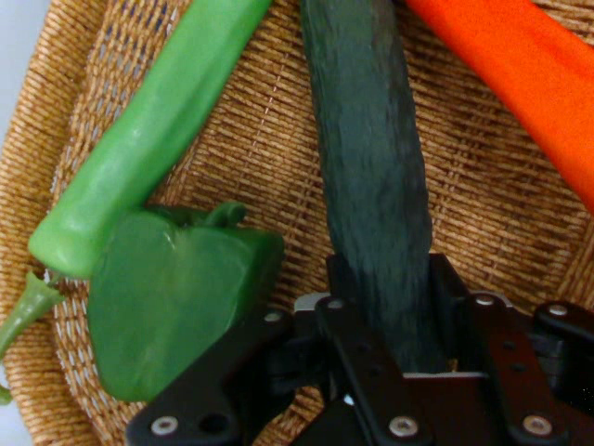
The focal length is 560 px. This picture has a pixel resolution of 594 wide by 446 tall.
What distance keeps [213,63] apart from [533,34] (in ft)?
0.398

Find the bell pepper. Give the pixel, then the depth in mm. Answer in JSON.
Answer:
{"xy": [175, 297], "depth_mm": 206}

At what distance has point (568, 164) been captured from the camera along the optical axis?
0.169 meters

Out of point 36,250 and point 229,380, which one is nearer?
point 229,380

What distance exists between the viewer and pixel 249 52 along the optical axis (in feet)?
0.877

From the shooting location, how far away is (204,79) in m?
0.232

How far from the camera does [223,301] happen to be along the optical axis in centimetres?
20.4

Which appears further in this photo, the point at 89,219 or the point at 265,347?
the point at 89,219

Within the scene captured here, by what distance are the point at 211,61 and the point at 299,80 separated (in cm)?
4.5

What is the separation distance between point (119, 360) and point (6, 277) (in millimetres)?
58

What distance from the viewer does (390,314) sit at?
0.579 feet

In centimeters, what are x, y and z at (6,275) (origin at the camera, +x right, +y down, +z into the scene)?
(-11.5, 2.1, 22.4)

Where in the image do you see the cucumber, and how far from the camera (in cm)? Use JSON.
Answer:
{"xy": [370, 177], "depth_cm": 18.2}

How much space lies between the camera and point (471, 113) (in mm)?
237

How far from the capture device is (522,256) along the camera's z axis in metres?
0.228

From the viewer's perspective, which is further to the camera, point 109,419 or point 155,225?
point 109,419

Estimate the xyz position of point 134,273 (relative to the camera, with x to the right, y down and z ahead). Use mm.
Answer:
(-61, 19, 210)

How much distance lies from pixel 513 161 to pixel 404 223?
0.081 metres

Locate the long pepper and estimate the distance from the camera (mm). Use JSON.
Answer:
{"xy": [148, 131], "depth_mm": 227}

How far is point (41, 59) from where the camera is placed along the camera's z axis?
0.222 metres
